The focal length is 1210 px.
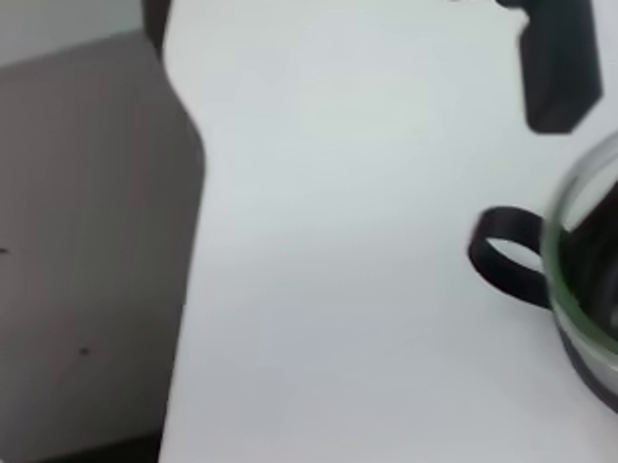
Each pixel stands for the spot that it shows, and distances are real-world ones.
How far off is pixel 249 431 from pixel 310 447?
1.9 cm

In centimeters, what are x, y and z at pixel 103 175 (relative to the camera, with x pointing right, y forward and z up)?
(-14.9, 88.2, 4.1)

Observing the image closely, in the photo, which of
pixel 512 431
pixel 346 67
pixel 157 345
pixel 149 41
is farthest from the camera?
pixel 157 345

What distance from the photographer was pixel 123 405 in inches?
45.66

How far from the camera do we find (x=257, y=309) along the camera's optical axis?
1.223 ft

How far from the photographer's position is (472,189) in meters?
0.374

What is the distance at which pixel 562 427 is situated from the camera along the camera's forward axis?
325 mm

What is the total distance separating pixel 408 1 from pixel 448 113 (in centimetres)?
5.5

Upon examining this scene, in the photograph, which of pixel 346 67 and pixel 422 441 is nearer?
pixel 422 441

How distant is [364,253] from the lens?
14.66 inches

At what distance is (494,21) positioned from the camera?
0.408 meters

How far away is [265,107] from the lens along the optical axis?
417 millimetres

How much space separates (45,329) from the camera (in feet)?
3.428

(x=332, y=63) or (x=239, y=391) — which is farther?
(x=332, y=63)

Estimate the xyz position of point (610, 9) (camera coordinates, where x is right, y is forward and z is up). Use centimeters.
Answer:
(10.0, 39.7, 7.4)

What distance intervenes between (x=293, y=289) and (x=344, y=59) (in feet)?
0.300

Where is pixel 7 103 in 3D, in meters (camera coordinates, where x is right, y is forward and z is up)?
(-0.202, 0.814, 0.086)

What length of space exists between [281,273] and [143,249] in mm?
595

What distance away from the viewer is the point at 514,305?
0.349 m

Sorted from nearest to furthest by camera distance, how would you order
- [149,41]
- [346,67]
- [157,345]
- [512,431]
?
1. [512,431]
2. [346,67]
3. [149,41]
4. [157,345]

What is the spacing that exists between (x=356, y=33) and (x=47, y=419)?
830 millimetres

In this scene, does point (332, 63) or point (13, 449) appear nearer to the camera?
point (332, 63)

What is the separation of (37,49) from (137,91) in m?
0.071
